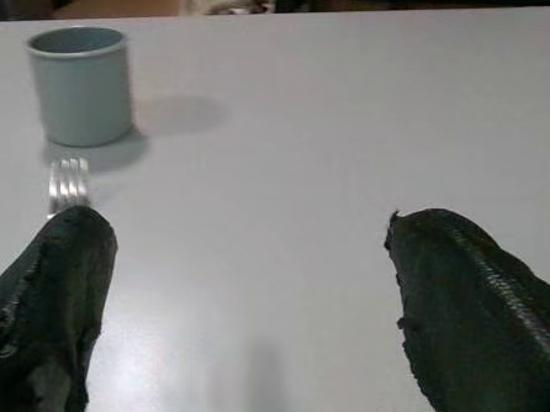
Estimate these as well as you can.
Q: is the cup over 10 centimetres wide
(Y/N)
A: N
